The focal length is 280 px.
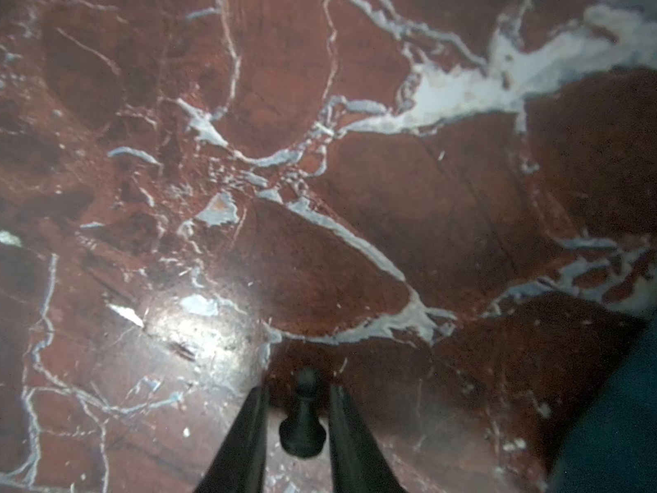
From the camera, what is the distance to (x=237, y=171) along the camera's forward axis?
0.086 m

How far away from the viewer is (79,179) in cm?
8.4

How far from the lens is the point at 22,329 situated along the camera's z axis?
91 millimetres

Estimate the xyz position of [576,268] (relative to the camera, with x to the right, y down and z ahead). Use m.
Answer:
(0.076, 0.006, 0.096)

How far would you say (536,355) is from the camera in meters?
0.100

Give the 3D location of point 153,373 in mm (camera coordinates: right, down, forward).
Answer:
(-65, 44, 95)

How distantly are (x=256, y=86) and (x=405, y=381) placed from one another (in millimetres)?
102

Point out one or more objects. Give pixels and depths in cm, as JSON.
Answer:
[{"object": "black pawn", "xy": [302, 427], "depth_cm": 8.8}]

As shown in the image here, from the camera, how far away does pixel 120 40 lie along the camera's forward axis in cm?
7.8

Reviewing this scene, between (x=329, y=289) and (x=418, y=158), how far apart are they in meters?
0.047

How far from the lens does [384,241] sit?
0.301 feet

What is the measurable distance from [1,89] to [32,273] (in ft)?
0.191

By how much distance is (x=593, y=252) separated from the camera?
0.095 metres

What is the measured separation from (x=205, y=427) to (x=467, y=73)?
14.0 cm

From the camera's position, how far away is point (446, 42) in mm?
84
